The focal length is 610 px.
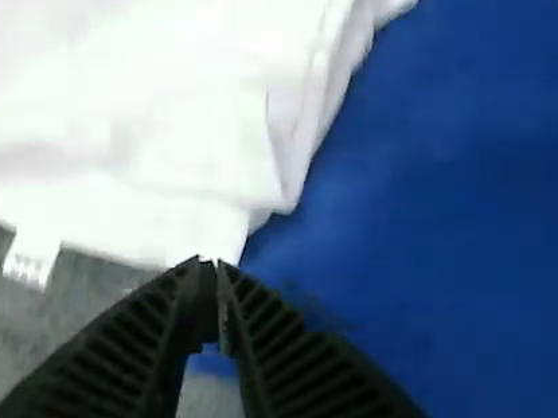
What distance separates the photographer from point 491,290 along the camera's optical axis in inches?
7.92

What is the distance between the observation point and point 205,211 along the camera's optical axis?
0.589ft

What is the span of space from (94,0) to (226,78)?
44 millimetres

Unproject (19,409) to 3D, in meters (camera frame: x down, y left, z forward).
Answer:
(0.029, 0.037, 0.087)

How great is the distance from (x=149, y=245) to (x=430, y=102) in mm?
93

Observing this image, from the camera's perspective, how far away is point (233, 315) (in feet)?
0.38

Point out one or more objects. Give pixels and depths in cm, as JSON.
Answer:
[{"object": "blue shirt", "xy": [476, 218], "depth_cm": 19.1}]

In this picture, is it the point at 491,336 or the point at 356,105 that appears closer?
the point at 356,105

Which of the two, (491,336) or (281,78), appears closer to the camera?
(281,78)

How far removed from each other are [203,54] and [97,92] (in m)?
0.03

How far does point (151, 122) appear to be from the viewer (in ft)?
0.57

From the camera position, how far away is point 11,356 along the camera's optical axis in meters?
0.23

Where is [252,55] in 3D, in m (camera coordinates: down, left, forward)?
(-0.043, 0.008, 0.169)

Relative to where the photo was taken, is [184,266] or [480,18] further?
[480,18]

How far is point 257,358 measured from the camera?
4.02 inches

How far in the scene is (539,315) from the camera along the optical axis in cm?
20.6

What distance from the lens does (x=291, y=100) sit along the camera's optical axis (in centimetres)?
16.8

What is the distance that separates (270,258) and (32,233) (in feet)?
0.25
